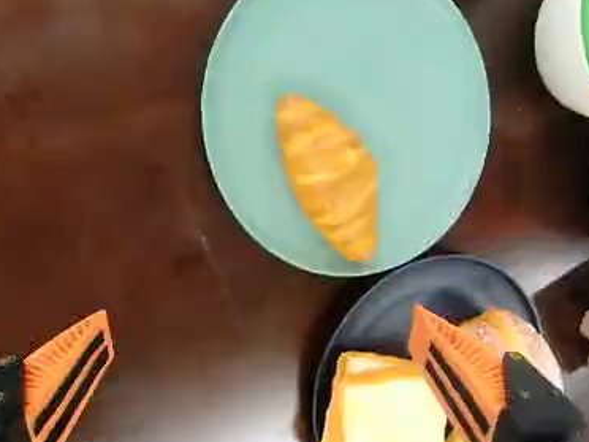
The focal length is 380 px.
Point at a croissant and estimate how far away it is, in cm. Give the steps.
Location: (328, 165)
Edge pixels: (293, 95), (372, 252)
Size in pixels = √((372 - 293)² + (252 - 95)²) = 176 px
Real size ≈ 13.8 cm
Depth = focal length · real size / size in pixels = 380 · 13.8 / 176 = 29.8 cm
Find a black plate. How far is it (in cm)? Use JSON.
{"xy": [458, 287], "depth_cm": 36.2}
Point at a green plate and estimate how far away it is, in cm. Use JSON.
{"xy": [349, 29], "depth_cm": 29.7}
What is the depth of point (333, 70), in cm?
29.9
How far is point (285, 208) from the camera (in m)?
0.305
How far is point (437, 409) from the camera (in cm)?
33.1
